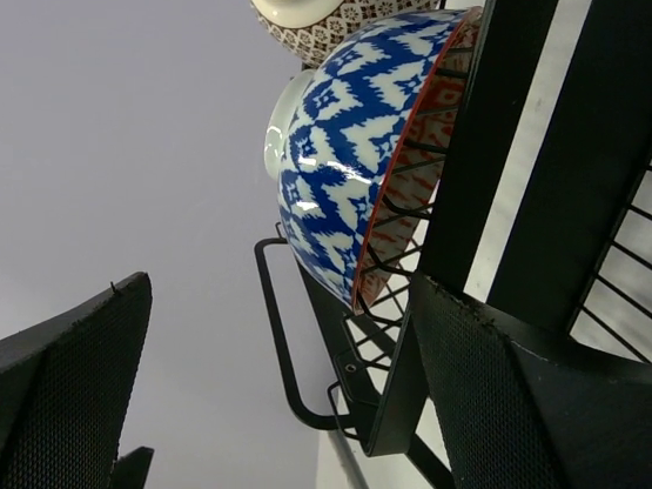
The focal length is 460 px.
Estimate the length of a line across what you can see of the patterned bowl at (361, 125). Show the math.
Physical span ~ 8.7 cm
Edges: (318, 281), (390, 18)
Span in pixels = sqrt((390 - 318)**2 + (281 - 18)**2) = 273 px
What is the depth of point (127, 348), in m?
0.123
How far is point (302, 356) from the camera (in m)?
0.698
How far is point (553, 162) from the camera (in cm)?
17.8
